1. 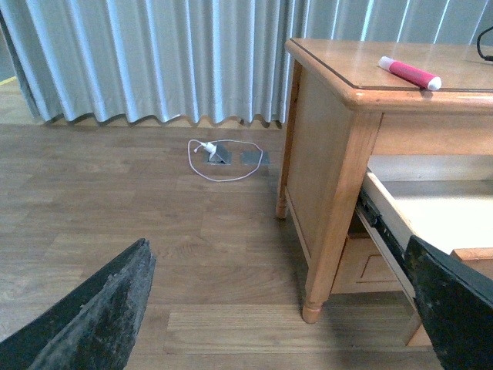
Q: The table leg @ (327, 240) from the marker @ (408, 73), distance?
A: ~27 cm
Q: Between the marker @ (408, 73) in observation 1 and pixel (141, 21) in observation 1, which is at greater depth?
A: pixel (141, 21) in observation 1
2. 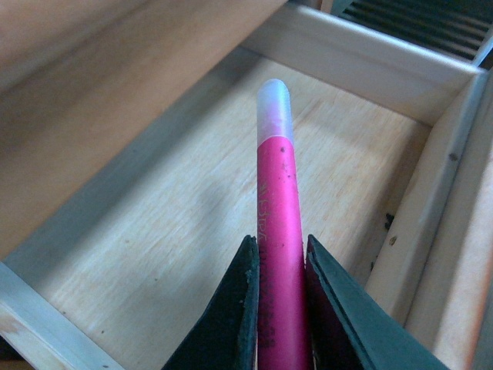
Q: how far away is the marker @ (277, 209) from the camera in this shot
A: ~10 cm
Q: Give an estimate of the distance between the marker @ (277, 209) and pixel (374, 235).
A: ~20 cm
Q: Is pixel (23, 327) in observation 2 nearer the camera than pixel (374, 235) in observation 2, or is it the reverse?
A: pixel (23, 327) in observation 2
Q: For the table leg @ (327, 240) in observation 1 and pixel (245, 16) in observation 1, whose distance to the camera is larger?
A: pixel (245, 16) in observation 1
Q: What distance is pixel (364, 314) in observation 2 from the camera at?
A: ~7 cm
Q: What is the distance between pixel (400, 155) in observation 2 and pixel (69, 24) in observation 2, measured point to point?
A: ~30 cm
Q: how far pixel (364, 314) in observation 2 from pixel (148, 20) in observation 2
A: ~14 cm
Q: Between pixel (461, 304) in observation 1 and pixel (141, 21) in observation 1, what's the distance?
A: ~151 cm
